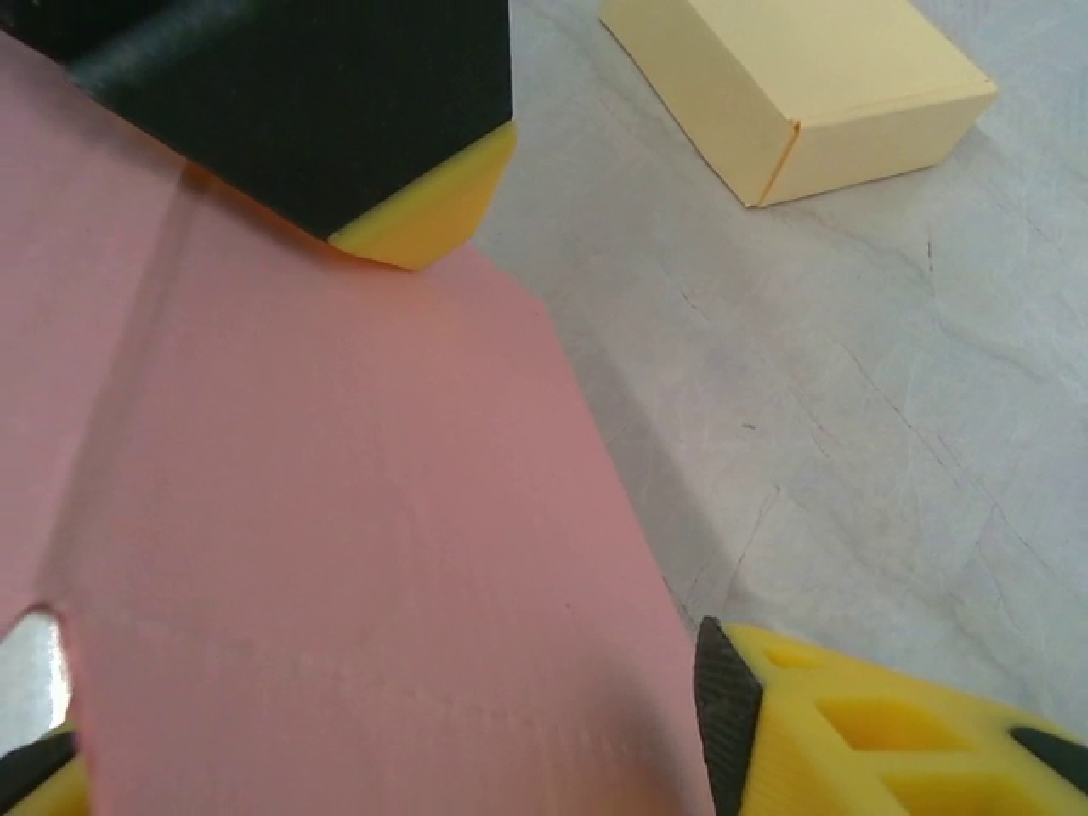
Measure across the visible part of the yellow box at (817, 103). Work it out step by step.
Actual size ≈ 13.7 cm
Opposite edges: (663, 103), (991, 103)
Size in the image = 991 − 663 = 328 px
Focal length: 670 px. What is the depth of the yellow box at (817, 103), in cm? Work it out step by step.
Distance = focal length × actual size / size in the image = 670 × 13.7 / 328 = 28.0 cm
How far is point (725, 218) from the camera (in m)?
0.284
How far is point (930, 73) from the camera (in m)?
0.277
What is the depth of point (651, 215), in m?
0.282
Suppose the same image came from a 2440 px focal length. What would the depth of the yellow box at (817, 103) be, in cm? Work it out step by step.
Distance = focal length × actual size / size in the image = 2440 × 13.7 / 328 = 101.9 cm
